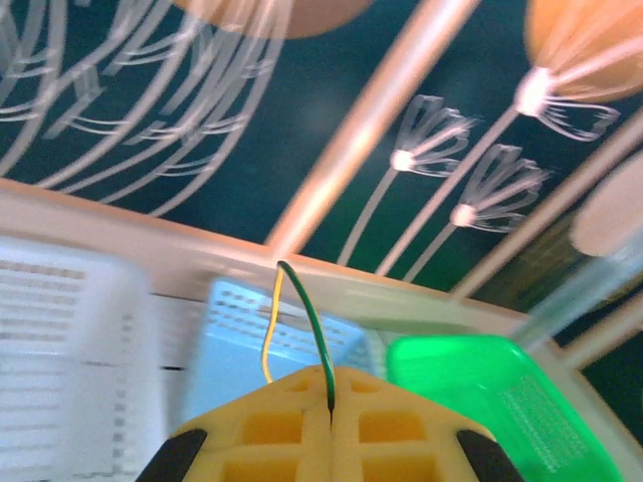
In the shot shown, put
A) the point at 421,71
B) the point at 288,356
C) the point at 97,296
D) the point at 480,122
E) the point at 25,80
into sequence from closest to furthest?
the point at 25,80
the point at 97,296
the point at 421,71
the point at 480,122
the point at 288,356

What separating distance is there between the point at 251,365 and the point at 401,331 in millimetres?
320

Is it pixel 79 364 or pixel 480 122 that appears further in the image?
pixel 480 122

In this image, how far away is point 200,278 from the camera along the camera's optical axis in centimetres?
47.7

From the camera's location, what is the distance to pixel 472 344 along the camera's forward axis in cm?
60.9

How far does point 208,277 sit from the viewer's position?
480mm

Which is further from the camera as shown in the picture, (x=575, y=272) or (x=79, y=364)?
(x=575, y=272)

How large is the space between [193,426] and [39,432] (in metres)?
0.338

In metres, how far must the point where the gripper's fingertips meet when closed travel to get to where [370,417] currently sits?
0.024

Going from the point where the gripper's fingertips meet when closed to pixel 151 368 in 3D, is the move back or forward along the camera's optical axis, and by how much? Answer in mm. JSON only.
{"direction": "forward", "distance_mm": 200}

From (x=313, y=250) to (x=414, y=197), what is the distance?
140 mm

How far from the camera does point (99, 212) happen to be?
0.383 m

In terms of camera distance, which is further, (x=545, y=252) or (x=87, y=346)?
(x=545, y=252)

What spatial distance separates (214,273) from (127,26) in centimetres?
27.3

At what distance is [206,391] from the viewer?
415 mm

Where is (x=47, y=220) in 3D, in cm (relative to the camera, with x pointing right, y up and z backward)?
(-25.7, 2.2, -37.2)

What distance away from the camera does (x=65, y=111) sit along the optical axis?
31.5cm

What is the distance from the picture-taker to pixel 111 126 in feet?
1.090

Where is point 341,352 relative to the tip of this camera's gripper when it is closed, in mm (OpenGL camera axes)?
(26, -108, -420)

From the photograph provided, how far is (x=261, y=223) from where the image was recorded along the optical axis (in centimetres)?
44.8

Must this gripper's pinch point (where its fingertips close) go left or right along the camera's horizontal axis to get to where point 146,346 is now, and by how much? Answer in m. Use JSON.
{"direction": "left", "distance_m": 0.135}

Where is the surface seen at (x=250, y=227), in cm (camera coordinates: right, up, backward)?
(-7.8, 1.8, -44.8)

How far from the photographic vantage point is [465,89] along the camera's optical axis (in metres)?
0.403

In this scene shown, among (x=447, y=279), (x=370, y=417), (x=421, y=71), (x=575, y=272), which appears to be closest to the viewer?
(x=370, y=417)

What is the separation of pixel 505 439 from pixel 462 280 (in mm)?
266

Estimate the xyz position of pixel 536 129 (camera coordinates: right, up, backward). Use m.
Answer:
(0.256, 0.135, -0.466)

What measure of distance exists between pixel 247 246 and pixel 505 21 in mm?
347
